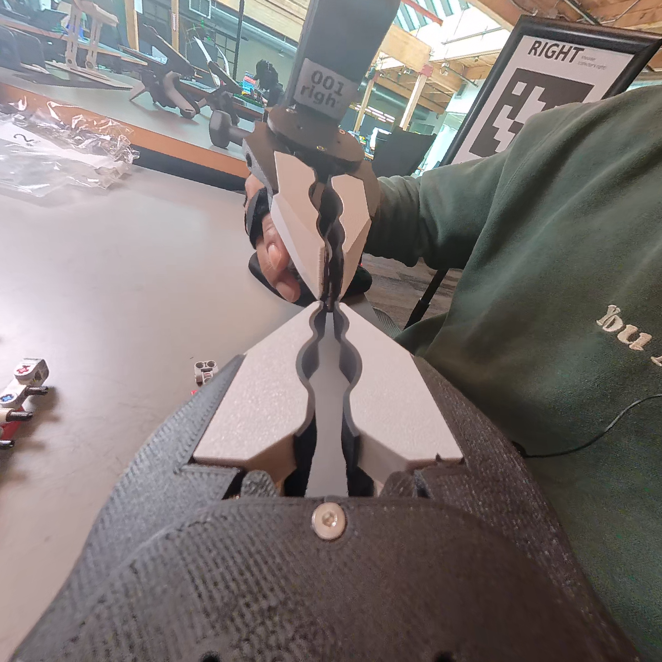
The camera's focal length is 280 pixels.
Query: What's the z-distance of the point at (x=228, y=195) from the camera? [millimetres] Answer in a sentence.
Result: The point at (x=228, y=195) lies at roughly 578 mm from the camera.
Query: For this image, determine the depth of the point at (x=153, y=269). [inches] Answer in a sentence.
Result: The point at (x=153, y=269) sits 11.9 in from the camera.
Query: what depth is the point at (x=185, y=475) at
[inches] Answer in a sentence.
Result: Looking through the camera, the point at (x=185, y=475) is about 2.4 in away.
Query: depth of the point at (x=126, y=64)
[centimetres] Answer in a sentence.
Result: The point at (x=126, y=64) lies at roughly 190.7 cm from the camera.
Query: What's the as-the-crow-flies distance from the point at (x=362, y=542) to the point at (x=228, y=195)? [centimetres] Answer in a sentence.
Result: The actual distance between the point at (x=362, y=542) and the point at (x=228, y=195) is close to 65.6 cm.
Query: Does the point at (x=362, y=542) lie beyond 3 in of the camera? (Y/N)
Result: N
